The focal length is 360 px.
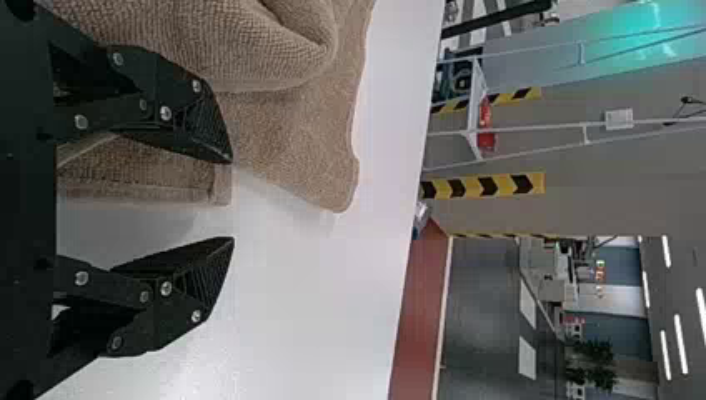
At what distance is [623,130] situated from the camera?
6.134 ft

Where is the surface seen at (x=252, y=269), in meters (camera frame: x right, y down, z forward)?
(-0.070, 0.046, 0.238)

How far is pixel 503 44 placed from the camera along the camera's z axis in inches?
97.31

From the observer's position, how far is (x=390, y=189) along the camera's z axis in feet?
1.338

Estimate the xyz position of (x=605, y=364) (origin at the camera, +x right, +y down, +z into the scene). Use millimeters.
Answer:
(8072, 5417, 11713)

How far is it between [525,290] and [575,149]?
17.761ft

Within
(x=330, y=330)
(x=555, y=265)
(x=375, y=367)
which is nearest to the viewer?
(x=330, y=330)

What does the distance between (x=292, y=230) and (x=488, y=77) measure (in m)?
2.452

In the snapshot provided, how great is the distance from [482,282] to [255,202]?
410.3cm

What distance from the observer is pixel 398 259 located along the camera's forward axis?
1.368ft

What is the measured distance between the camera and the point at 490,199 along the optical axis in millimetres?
2252

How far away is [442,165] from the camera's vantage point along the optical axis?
2.326 m

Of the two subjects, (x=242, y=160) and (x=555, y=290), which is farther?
(x=555, y=290)

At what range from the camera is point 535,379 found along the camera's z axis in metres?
6.977

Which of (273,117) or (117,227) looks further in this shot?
(273,117)

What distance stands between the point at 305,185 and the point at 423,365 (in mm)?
2538

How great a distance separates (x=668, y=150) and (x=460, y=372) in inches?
92.86

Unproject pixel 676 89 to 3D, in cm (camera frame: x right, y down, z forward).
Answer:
(160.4, -55.1, 180.8)

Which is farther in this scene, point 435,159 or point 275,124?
point 435,159

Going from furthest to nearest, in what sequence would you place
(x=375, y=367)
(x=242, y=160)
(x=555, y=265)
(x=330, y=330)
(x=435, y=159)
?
(x=555, y=265) → (x=435, y=159) → (x=375, y=367) → (x=330, y=330) → (x=242, y=160)

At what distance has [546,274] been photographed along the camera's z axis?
21.085ft

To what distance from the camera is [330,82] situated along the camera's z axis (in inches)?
11.85

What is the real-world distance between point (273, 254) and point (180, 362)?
0.087m
